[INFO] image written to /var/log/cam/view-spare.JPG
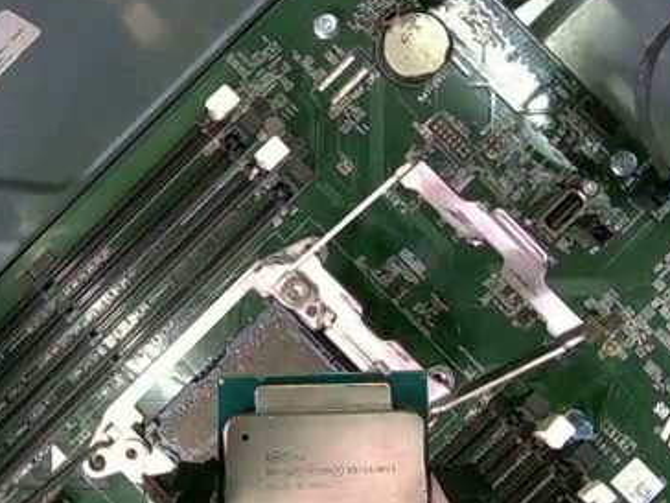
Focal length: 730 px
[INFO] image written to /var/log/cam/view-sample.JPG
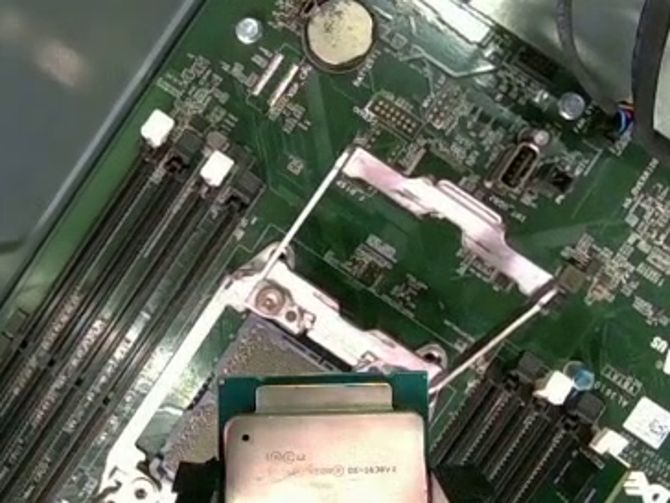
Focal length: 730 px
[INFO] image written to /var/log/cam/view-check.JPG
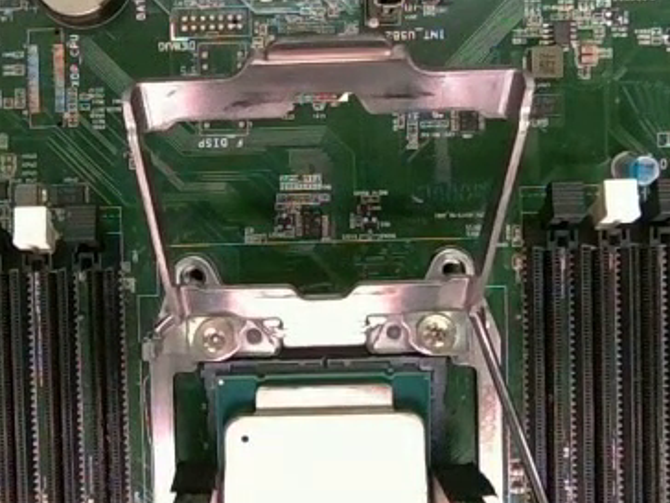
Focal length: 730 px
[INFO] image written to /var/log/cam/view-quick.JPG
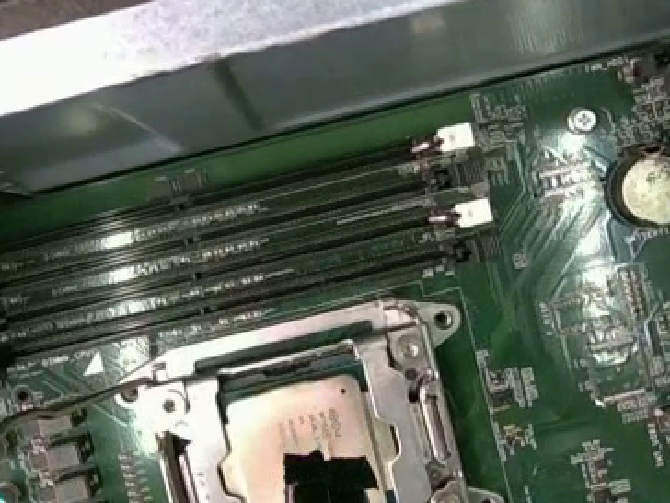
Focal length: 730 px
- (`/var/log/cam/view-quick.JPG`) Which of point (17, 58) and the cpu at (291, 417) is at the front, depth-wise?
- point (17, 58)
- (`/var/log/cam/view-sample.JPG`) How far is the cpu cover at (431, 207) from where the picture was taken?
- 0.222 meters
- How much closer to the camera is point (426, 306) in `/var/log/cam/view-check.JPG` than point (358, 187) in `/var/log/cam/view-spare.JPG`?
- 0.070 meters
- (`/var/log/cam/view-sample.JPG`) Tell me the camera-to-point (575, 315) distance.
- 0.228 meters
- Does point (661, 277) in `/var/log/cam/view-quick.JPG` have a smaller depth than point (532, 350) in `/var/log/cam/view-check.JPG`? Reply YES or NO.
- NO
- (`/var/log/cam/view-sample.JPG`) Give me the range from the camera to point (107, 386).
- 0.220 meters
